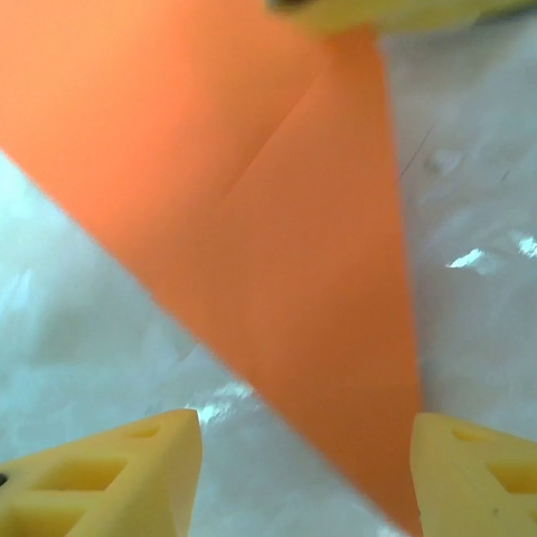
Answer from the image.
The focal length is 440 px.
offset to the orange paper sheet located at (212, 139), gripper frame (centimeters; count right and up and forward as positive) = -3.0, 4.8, 7.6
